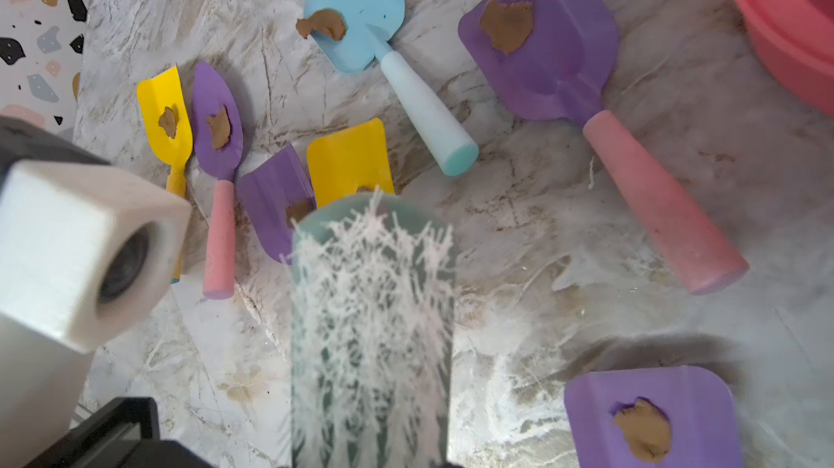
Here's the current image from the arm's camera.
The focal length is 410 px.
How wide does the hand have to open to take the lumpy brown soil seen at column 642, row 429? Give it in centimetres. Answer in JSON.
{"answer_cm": 2}
